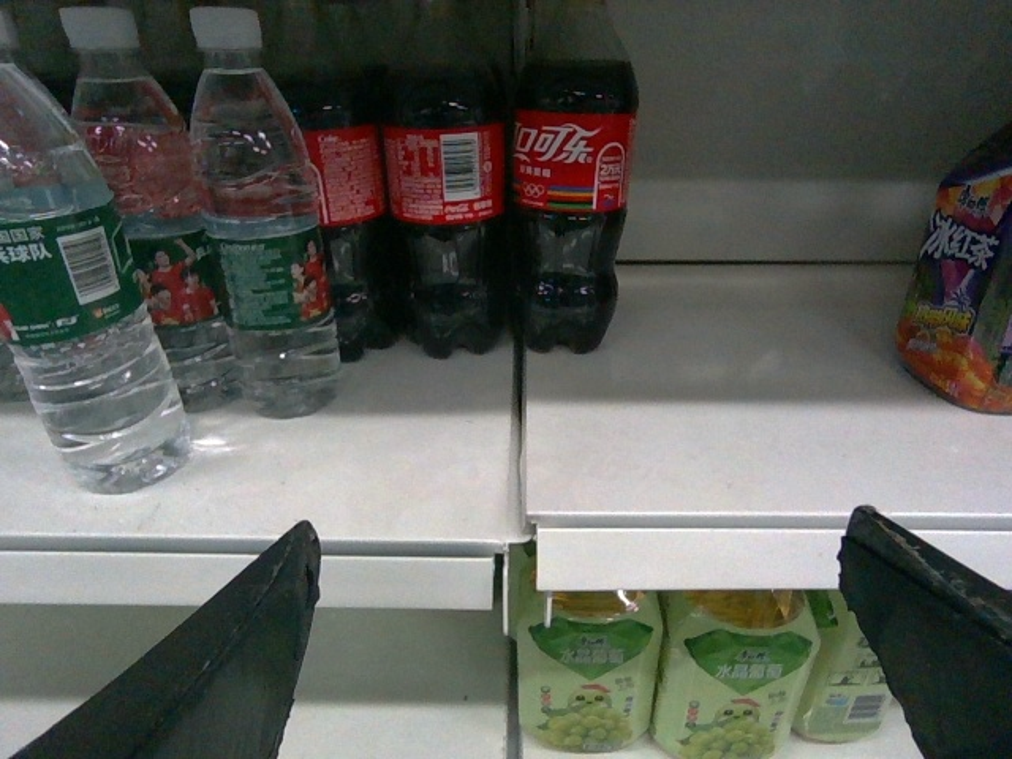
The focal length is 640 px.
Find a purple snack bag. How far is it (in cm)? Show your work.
Position in the image: (965, 285)
Opposite edges: (953, 169), (953, 404)
Apparent size = 404 - 169 = 235 px
True size ≈ 14.2 cm
Distance from the camera = focal length × true size / apparent size = 640 × 14.2 / 235 = 38.7 cm
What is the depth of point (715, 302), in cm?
53.7
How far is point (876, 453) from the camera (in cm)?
35.4
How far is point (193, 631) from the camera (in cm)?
7.3
